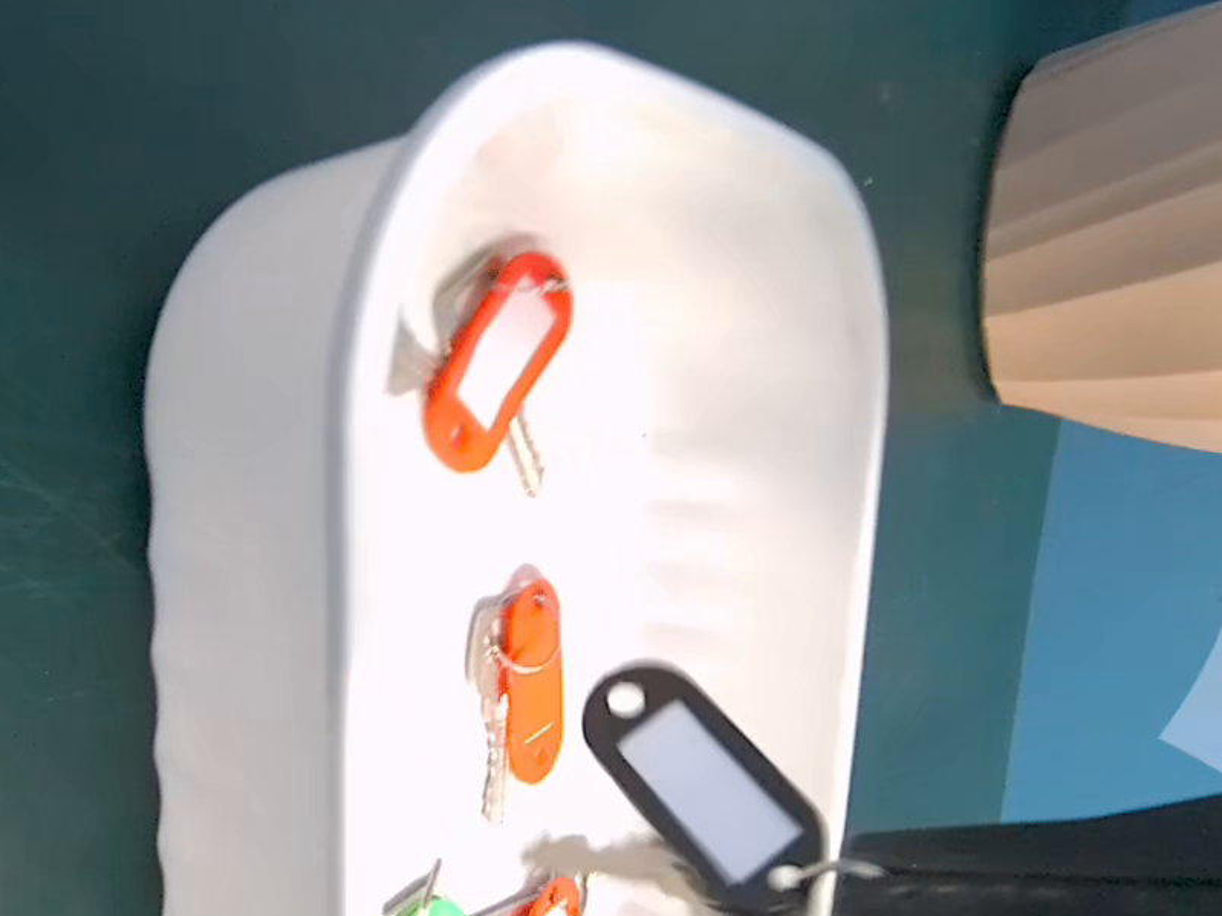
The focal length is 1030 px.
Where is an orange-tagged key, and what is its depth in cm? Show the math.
Pixel: (531, 609)
Endpoints: (526, 577), (535, 782)
Size in pixels = √((535 - 526)² + (782 - 577)²) = 205 px
True size ≈ 4.9 cm
Distance = focal length × true size / size in pixels = 1030 × 4.9 / 205 = 24.6 cm
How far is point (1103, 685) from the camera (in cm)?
62.7
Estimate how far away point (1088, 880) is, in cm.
14.3
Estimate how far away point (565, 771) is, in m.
0.263
